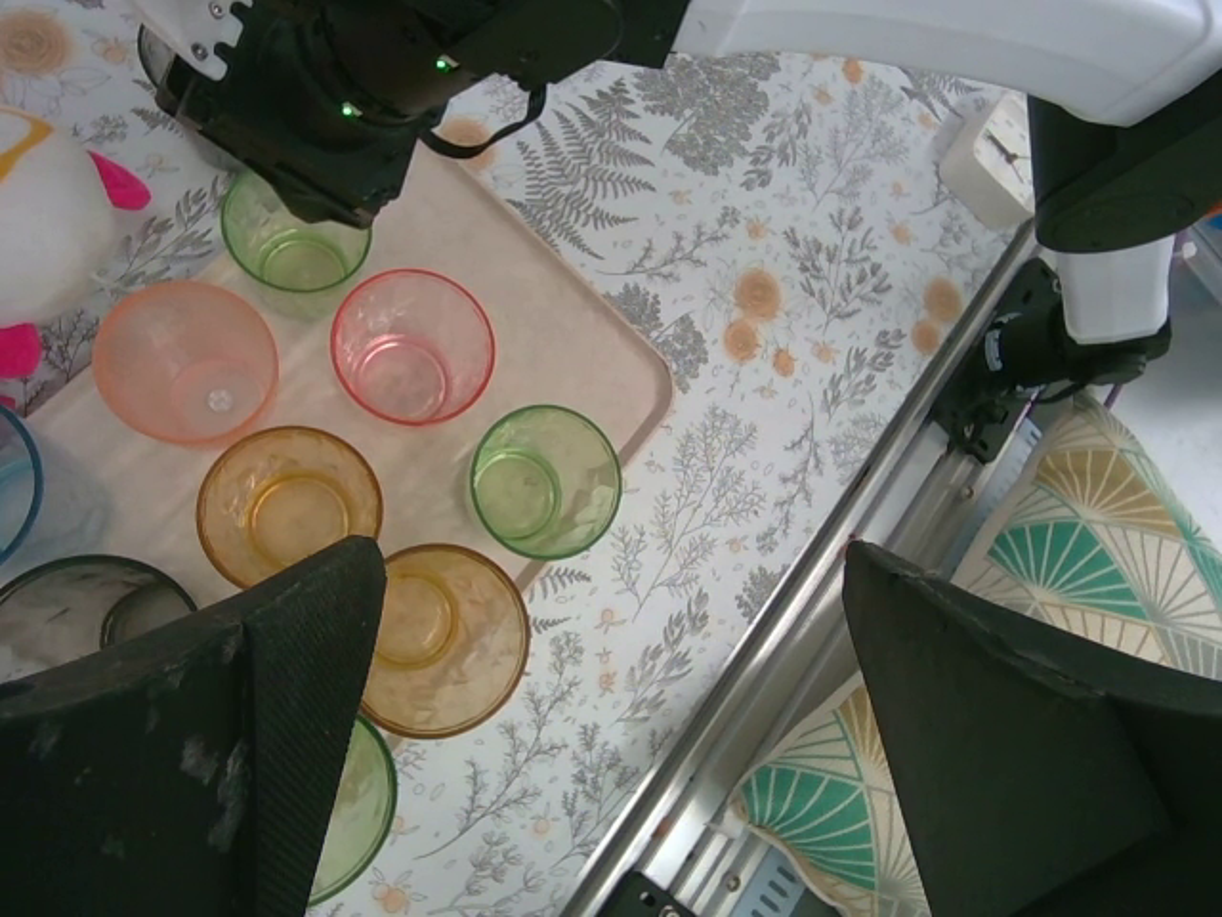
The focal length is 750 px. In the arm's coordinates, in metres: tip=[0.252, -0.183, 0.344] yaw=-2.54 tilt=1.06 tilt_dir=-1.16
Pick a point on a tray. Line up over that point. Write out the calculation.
Tray: pixel (566, 348)
Spot straight below the gripper: (470, 569)
Offset right in the image ≈ 0.076 m
Offset up in the image ≈ 0.151 m
Image right, in the arm's axes = (cos(yaw), sin(yaw)) = (cos(-2.54), sin(-2.54)) = (-0.824, -0.566)
Image up, in the arm's axes = (-sin(yaw), cos(yaw)) = (0.566, -0.824)
Move = offset right × image right + offset up × image up = 0.076 × (-0.824, -0.566) + 0.151 × (0.566, -0.824) = (0.023, -0.167) m
Goal = tip + move = (0.252, -0.183) + (0.023, -0.167) = (0.275, -0.350) m
Length of the move = √(0.023² + (-0.167)²) = 0.169 m
Lined up to begin with (within 0.02 m)? 0.169 ≥ 0.02, so no
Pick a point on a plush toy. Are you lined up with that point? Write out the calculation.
Plush toy: pixel (62, 191)
Spot straight below the gripper: (470, 569)
Offset right in the image ≈ -0.201 m
Offset up in the image ≈ 0.181 m
Image right, in the arm's axes = (cos(yaw), sin(yaw)) = (cos(-2.54), sin(-2.54)) = (-0.824, -0.566)
Image up, in the arm's axes = (-sin(yaw), cos(yaw)) = (0.566, -0.824)
Move = offset right × image right + offset up × image up = -0.201 × (-0.824, -0.566) + 0.181 × (0.566, -0.824) = (0.268, -0.035) m
Goal = tip + move = (0.252, -0.183) + (0.268, -0.035) = (0.520, -0.218) m
Length of the move = √(0.268² + (-0.035)²) = 0.270 m
Lined up (within 0.02 m)? 0.270 ≥ 0.02, so no
